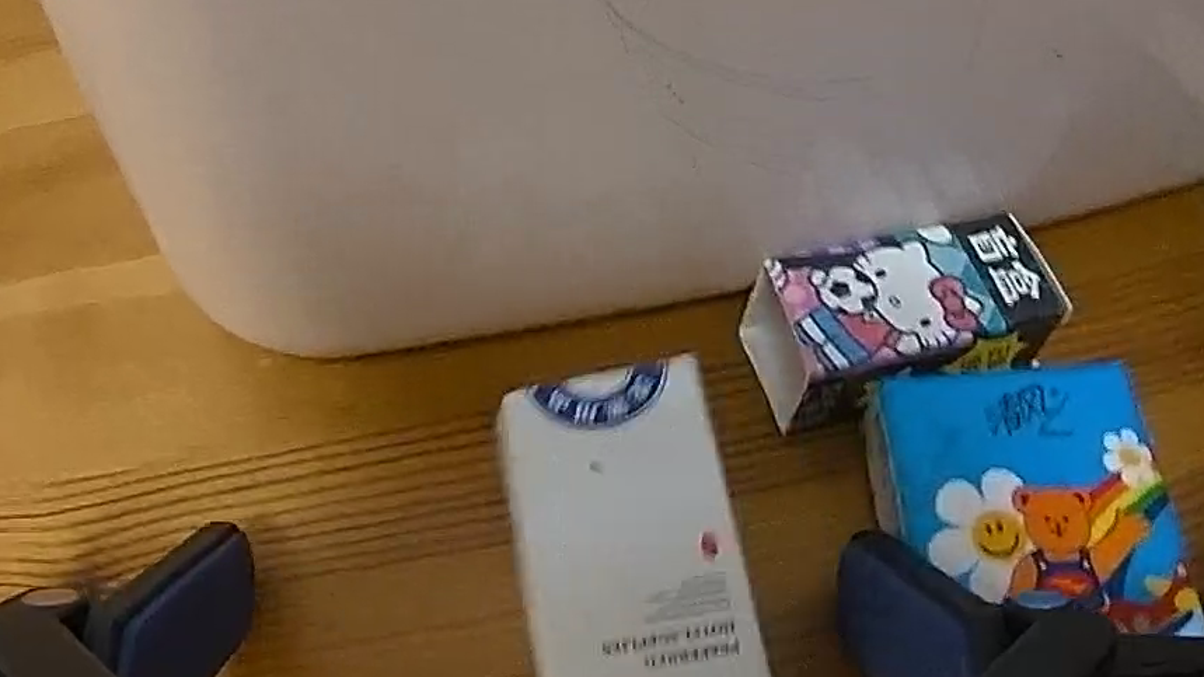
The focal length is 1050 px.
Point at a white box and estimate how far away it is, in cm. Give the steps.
Pixel: (628, 550)
Edges: (523, 588), (740, 543)
Size in the image = √((740 - 523)² + (588 - 543)²) = 222 px
Real size ≈ 3.2 cm
Depth = focal length × real size / size in the image = 1050 × 3.2 / 222 = 15.1 cm
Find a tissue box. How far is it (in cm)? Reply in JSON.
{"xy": [948, 296], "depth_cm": 16.5}
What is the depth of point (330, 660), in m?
0.150
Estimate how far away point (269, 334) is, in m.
0.169
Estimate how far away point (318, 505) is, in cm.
16.6
